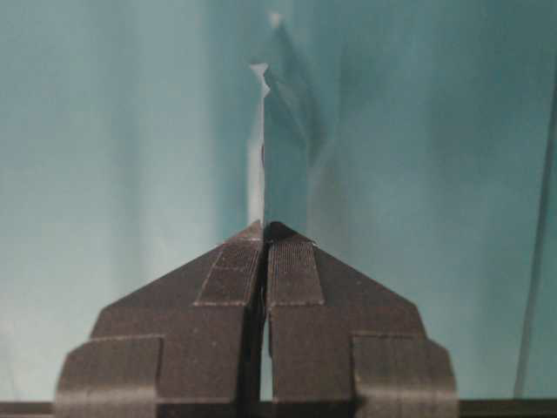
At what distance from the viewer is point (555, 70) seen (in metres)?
0.279

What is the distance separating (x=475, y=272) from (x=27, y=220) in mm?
265

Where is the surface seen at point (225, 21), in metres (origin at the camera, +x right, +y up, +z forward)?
(-0.025, 0.099, 0.287)

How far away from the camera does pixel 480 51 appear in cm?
28.0

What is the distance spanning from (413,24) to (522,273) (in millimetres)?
151

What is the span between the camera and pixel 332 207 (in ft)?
1.038

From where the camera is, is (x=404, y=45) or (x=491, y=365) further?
(x=491, y=365)

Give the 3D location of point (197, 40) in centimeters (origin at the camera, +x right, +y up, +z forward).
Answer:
(-4.0, 9.1, 29.2)

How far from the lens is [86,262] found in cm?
34.6

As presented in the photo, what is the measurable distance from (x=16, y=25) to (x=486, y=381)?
338mm

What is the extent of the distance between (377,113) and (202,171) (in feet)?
0.331

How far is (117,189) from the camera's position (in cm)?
32.7

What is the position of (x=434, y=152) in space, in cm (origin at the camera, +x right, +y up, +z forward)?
(8.5, 3.4, 30.0)

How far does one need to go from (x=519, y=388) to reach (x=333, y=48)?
23.3 centimetres

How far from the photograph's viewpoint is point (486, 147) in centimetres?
29.6

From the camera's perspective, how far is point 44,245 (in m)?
0.345

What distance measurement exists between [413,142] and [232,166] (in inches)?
3.88

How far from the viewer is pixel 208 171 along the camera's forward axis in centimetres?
31.7

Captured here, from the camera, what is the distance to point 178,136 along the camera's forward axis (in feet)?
1.022

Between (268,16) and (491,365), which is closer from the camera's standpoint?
(268,16)
